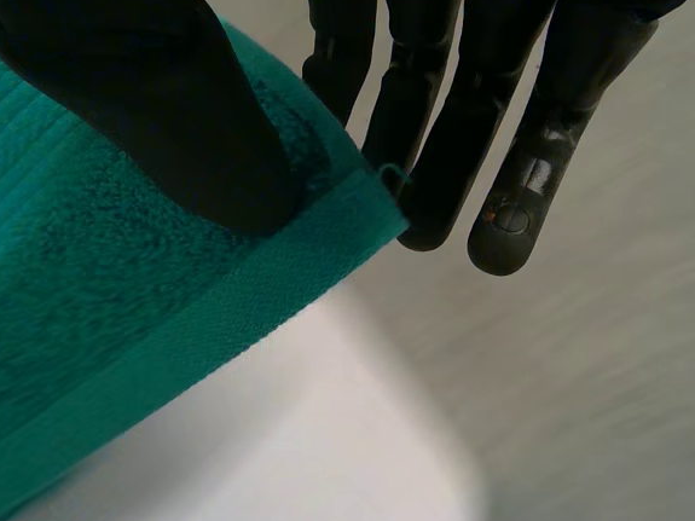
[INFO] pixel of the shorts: not found
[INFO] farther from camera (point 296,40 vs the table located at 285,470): point 296,40
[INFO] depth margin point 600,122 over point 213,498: 0.177 meters
